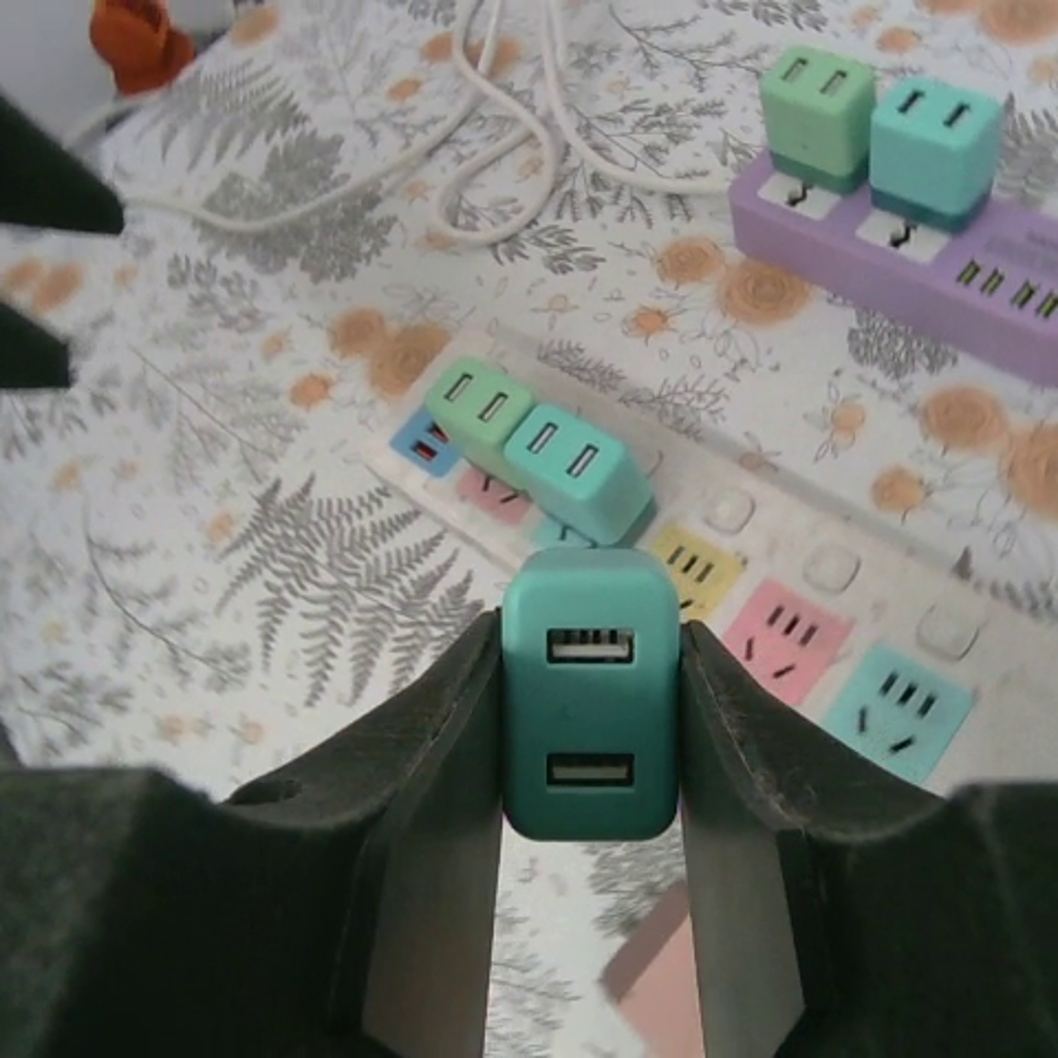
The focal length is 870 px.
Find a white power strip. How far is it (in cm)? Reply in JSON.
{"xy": [807, 596], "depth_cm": 28.7}
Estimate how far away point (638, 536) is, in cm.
31.5
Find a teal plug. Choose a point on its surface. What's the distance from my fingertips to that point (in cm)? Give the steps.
Where the fingertips would meet: at (593, 637), depth ≈ 14.9 cm
Teal plug: at (935, 137), depth ≈ 30.1 cm
Ahead = object depth - fingertip depth = 30.1 - 14.9 = 15.2 cm
Right of the fingertips ≈ 11.8 cm
Down from the fingertips ≈ -15.5 cm
Total distance = sqrt(ahead^2 + right^2 + down^2) = sqrt(15.2^2 + 11.8^2 + (-15.5)^2) = 24.7 cm
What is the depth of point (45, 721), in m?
0.393
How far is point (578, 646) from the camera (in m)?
0.125
